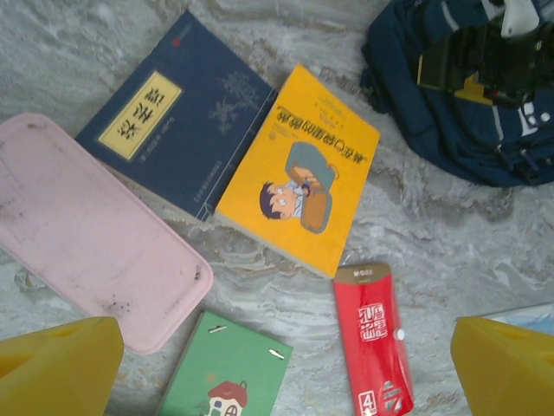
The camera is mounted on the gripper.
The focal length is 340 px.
[request] Could you tell me the width of the navy book seen at 177,127? Answer in a sentence.
[reply] It's about 13.1 centimetres across.
[request] How far is the navy book seen at 177,127 from me, looking through this camera? Tell me briefly.
[reply] Estimated at 33.0 centimetres.
[request] Guess how far the pink case is from the lens. Tell me briefly.
[reply] 25.4 centimetres from the camera.
[request] How far back from the lens is the yellow book seen at 293,192? Answer in a sentence.
[reply] It's roughly 36.3 centimetres from the lens.
